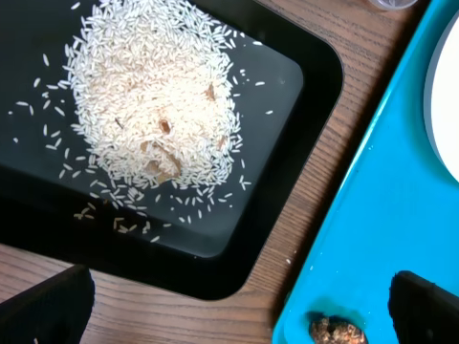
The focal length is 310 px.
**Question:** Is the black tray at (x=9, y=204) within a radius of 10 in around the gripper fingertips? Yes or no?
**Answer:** yes

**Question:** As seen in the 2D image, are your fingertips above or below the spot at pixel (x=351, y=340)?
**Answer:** above

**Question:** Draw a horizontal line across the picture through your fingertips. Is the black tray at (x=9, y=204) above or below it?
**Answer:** above

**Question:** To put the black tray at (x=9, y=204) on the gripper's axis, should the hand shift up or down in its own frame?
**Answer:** down

